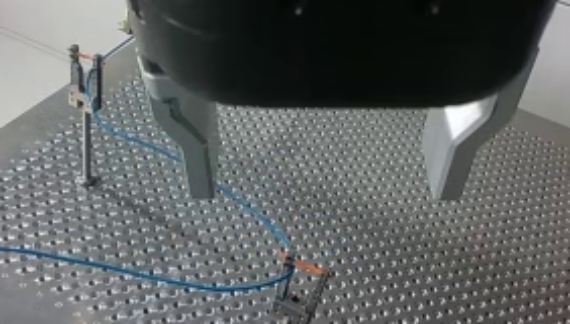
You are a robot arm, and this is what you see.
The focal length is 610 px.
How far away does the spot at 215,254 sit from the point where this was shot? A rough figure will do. It's 64 cm away.
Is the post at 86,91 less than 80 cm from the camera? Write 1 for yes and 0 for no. 1
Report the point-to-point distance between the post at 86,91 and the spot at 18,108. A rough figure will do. It comes to 137 cm.
